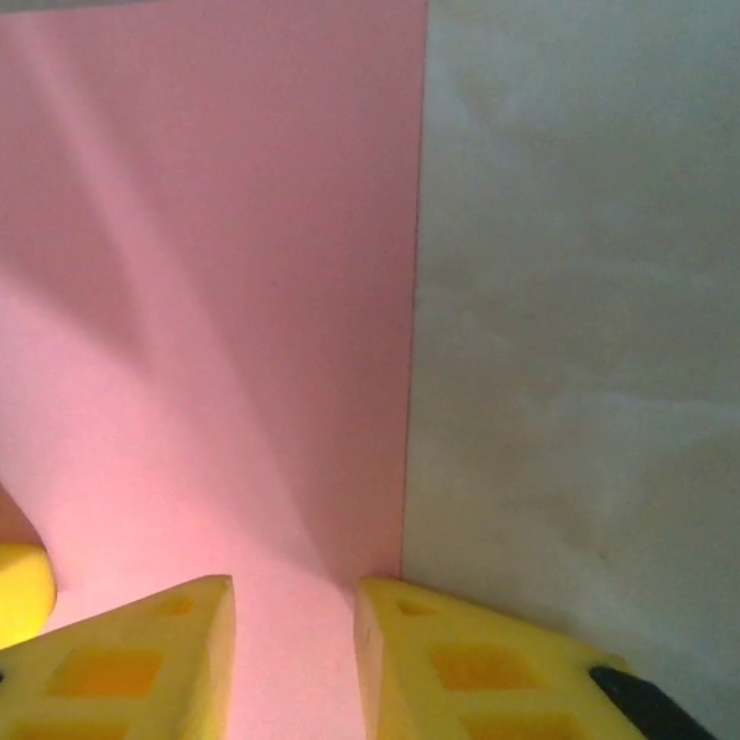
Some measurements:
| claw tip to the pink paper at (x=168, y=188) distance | 3 inches |
